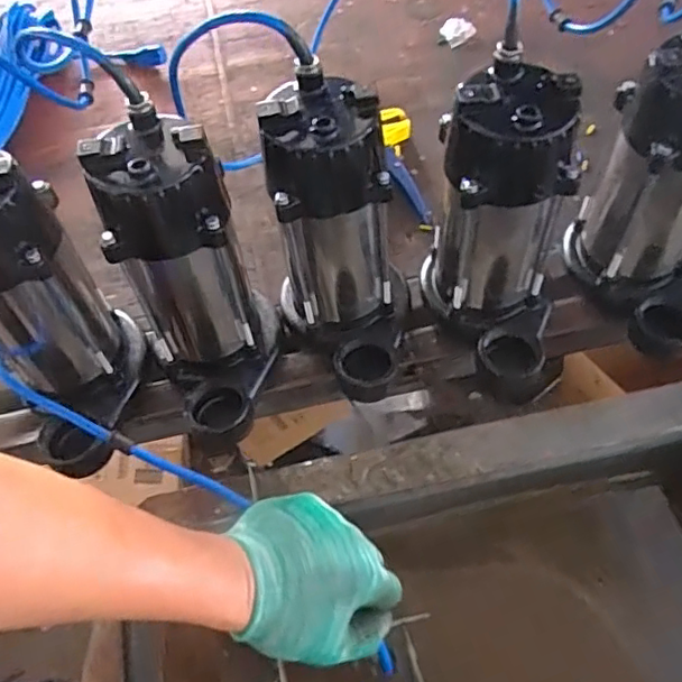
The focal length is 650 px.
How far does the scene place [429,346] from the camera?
0.615 m

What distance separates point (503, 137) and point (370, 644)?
36.0cm

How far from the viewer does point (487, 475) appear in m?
0.558

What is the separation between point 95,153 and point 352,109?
17.4cm

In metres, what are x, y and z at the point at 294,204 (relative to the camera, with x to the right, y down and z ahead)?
(-0.033, -0.097, 0.464)

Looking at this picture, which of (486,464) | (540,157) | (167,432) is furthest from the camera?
(167,432)

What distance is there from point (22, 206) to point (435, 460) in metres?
0.370

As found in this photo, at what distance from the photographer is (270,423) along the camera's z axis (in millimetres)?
1150

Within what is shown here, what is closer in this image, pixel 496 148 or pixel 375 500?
pixel 496 148

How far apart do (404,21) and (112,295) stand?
519 millimetres

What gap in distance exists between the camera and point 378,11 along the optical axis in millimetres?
860

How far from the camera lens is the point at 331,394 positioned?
0.635 m

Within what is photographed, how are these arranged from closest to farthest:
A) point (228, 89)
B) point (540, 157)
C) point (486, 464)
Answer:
point (540, 157) < point (486, 464) < point (228, 89)

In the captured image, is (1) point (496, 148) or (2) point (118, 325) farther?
(2) point (118, 325)

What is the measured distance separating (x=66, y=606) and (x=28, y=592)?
0.029 metres

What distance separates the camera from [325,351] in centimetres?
60.2

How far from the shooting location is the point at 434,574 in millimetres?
667

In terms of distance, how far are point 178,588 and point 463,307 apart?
0.343 m

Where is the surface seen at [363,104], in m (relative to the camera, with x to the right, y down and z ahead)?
(0.016, -0.163, 0.450)

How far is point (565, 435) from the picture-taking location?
551 mm

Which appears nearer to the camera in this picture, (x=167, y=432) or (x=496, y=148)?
(x=496, y=148)

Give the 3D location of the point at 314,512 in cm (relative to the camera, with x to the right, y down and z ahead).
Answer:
(-1.9, 12.3, 46.8)

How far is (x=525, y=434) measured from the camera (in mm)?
551
